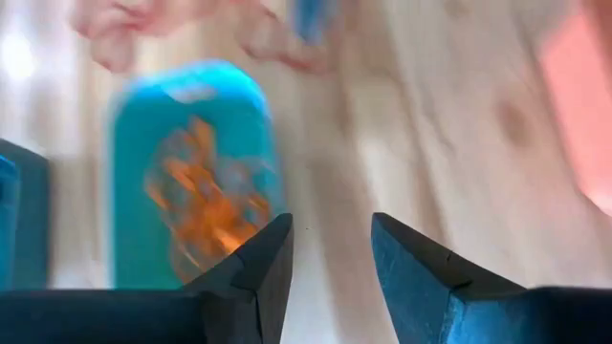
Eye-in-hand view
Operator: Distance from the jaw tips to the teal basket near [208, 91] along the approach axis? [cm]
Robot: 12.6 centimetres.
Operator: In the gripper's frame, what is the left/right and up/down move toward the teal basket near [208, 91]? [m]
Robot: 0.080 metres to the left, 0.036 metres up.
